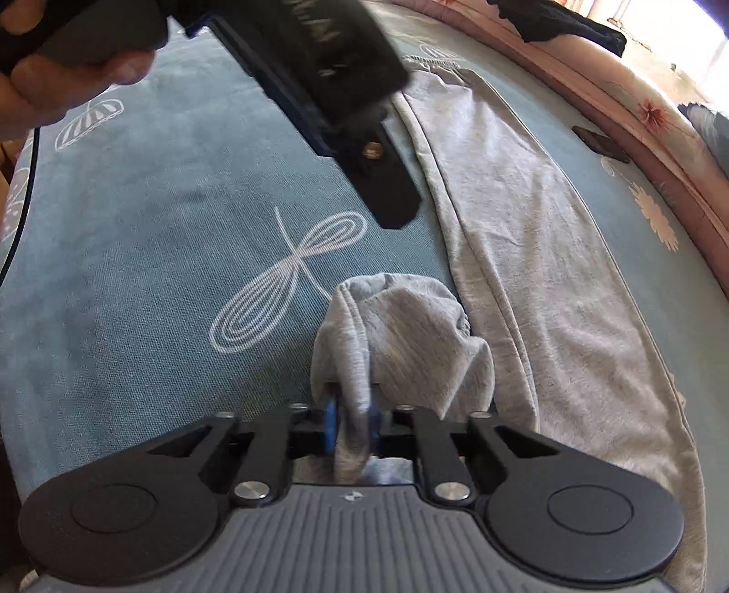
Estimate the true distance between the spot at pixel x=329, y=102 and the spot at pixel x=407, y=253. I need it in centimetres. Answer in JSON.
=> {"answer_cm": 18.0}
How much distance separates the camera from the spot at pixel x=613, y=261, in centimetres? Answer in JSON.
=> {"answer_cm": 30.2}
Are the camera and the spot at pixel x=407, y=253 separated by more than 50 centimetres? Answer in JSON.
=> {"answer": false}
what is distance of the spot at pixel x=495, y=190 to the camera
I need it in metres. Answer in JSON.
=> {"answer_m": 0.301}
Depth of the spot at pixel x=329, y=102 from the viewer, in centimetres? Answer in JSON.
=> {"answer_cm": 6.8}
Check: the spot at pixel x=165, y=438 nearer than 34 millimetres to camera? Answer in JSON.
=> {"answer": false}
